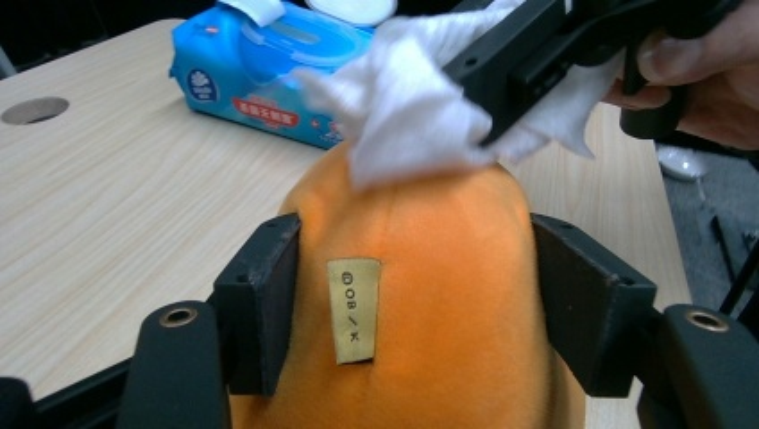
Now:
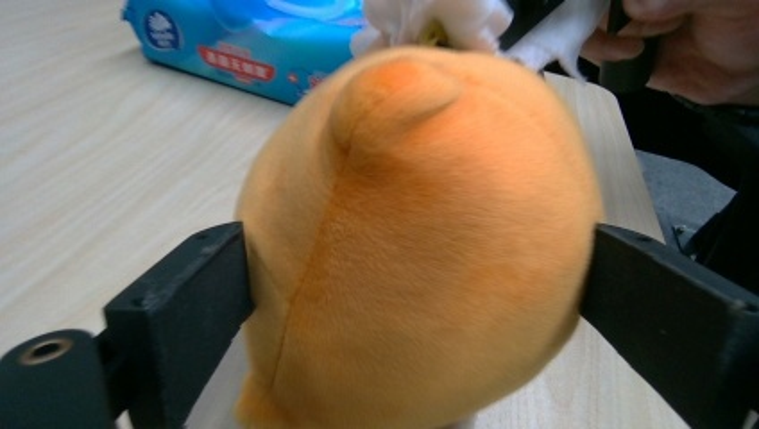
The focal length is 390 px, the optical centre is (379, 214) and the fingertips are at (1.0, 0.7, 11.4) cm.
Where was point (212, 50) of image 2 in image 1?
[244, 101]
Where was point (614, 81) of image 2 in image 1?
[636, 131]
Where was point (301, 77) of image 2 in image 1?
[322, 123]
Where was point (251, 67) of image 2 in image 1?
[278, 115]
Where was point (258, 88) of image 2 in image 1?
[286, 132]
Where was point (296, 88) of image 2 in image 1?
[318, 132]
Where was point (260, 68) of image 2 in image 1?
[286, 116]
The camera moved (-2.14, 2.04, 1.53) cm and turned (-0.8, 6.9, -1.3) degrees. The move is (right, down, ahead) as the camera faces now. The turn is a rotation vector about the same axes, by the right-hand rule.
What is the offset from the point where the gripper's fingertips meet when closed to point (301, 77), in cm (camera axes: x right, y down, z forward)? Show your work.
Same point in image 1: (322, 123)
Lens distortion: small
Without the rotation = (322, 123) rotated by (0.8, -6.9, 1.3) degrees = (275, 113)
Parallax in y = 113 - 77 = 36 px
Pixels from centre = 113 - 214 = -101 px
Depth = (focal length * move down - pixels from centre * move ahead) / parallax = (390 * 2.04 - (-101) * 1.53) / 36 = (795.6 - (-154.53)) / 36 = 950.13 / 36 = 26.4 cm
Right of the camera = (x - centre x) * depth / focal length = (301 - 379) * 26.4 / 390 = -5.3 cm
Down from the camera = (y - centre y) * depth / focal length = (77 - 214) * 26.4 / 390 = -9.3 cm
Offset = (right, down, depth) - fingertips = (-5.3, -9.3, 26.4) - (1.0, 0.7, 11.4) = (-6.3, -10.0, 15.0) cm
Between the fingers? no
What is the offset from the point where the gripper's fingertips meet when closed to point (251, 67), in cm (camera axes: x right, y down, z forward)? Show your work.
Same point in image 1: (278, 115)
Lens distortion: small
Without the rotation = (278, 115) rotated by (0.8, -6.9, 1.3) degrees = (228, 102)
Parallax in y = 102 - 67 = 35 px
Pixels from centre = 102 - 214 = -112 px
Depth = (focal length * move down - pixels from centre * move ahead) / parallax = (390 * 2.04 - (-112) * 1.53) / 35 = (795.6 - (-171.36)) / 35 = 966.96 / 35 = 27.6 cm
Right of the camera: about -9.1 cm
Down from the camera: about -10.6 cm
Offset = (right, down, depth) - fingertips = (-9.1, -10.6, 27.6) - (1.0, 0.7, 11.4) = (-10.1, -11.3, 16.2) cm
Between the fingers? no
